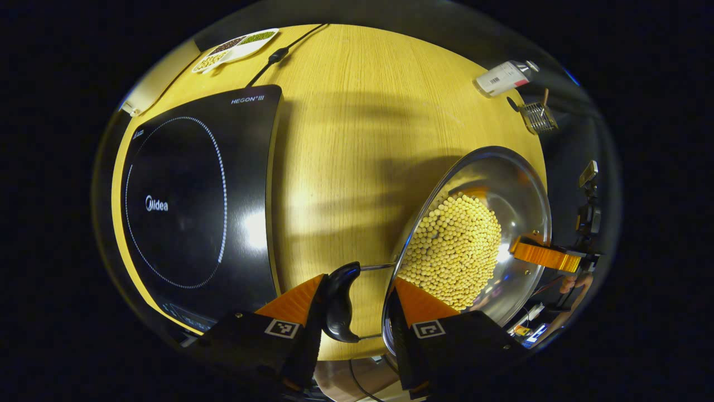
Question: What's the distance to the point at (356,91) from the camera position, in centimeters?
Answer: roughly 18.4 centimeters

Question: distance the point at (230,306) and the point at (471,292)
(in centimeters)
Answer: roughly 30.2 centimeters

Question: is the point at (507,213) further away than 9 centimeters from cam
Reply YES or NO.
Answer: YES

Question: What's the depth of the point at (230,306) in this frame, in centimeters?
Answer: roughly 11.2 centimeters

Question: What's the depth of the point at (447,139) in this frame, in centimeters?
Answer: roughly 20.8 centimeters

